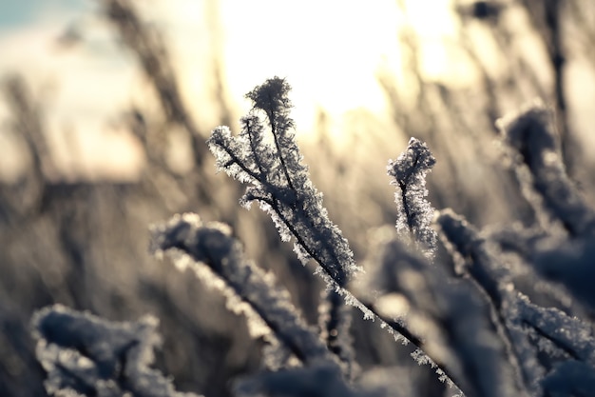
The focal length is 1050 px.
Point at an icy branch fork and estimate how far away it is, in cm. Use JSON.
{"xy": [301, 197], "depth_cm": 25.4}
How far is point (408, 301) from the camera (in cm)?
20.7
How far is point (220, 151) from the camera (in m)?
0.26
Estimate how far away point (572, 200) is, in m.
0.26
